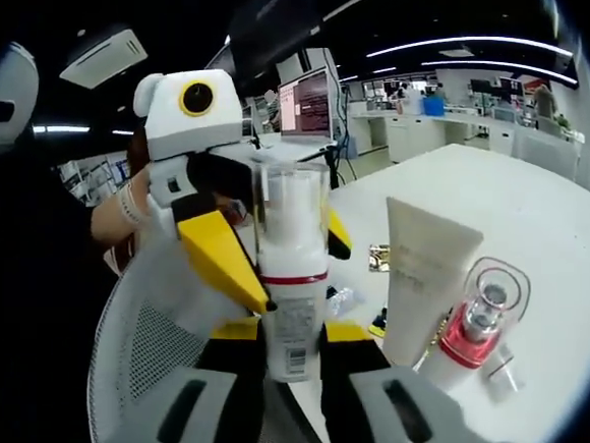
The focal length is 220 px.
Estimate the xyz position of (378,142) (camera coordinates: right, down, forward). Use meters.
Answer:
(1.531, -1.456, 3.516)

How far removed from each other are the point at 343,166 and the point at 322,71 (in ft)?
9.116

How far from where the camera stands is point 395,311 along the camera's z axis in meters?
0.130

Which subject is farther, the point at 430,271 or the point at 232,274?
the point at 430,271

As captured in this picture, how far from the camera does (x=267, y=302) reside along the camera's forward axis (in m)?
0.068

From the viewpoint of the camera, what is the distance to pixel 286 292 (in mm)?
78

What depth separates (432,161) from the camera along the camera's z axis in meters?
0.664

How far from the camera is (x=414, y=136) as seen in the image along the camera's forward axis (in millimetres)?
2219

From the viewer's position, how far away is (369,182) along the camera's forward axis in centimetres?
61.3

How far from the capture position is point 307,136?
0.668m

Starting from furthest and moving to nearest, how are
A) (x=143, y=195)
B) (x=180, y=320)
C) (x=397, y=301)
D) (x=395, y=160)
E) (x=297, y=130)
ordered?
(x=395, y=160)
(x=297, y=130)
(x=180, y=320)
(x=143, y=195)
(x=397, y=301)

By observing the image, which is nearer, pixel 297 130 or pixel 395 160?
pixel 297 130

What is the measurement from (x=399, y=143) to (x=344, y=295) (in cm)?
284.3

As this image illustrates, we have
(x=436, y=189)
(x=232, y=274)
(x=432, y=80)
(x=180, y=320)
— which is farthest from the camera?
(x=432, y=80)

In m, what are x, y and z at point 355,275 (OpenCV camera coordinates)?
(0.094, 0.083, 0.315)

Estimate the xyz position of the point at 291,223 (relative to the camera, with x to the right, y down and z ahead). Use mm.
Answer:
(-1, 1, 74)

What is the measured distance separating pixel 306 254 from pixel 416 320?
0.098m

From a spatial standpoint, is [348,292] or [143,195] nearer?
[143,195]

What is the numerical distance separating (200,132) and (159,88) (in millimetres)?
49

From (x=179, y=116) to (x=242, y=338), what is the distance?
14.1 centimetres

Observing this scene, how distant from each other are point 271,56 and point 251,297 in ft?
2.287

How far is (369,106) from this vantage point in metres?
3.363

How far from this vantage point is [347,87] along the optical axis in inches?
177.12
